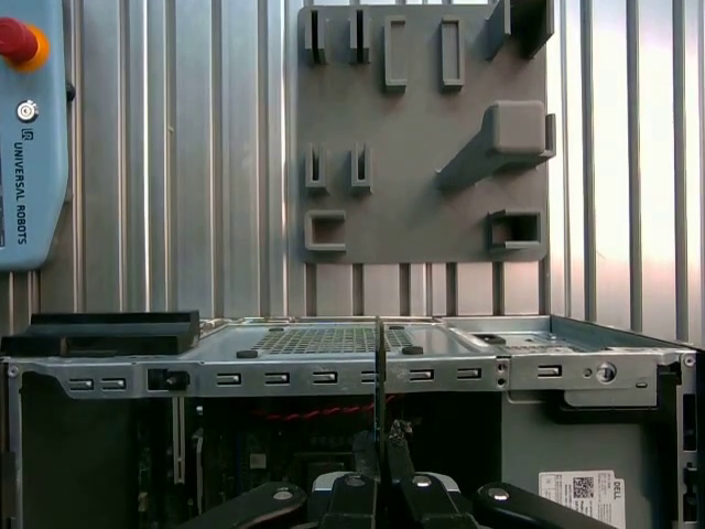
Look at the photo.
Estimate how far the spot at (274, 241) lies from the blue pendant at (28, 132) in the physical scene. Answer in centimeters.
20.6
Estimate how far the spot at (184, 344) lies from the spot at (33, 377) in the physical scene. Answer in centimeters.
7.6
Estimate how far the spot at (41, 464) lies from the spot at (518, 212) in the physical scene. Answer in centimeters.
34.2
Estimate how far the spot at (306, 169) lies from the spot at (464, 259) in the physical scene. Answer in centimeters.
14.9
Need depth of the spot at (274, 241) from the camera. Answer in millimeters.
370
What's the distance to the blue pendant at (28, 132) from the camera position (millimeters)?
334
